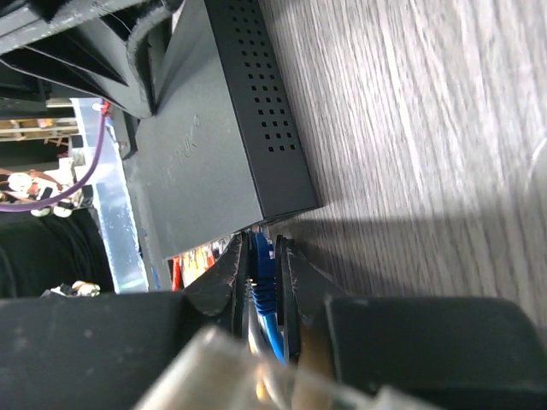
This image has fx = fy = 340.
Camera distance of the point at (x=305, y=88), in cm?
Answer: 12.5 cm
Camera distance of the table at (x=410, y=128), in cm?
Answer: 9.3 cm
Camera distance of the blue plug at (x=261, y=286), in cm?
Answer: 13.3 cm
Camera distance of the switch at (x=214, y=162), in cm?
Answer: 14.6 cm
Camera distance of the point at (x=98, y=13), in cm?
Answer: 10.7 cm
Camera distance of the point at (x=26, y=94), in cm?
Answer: 30.9 cm
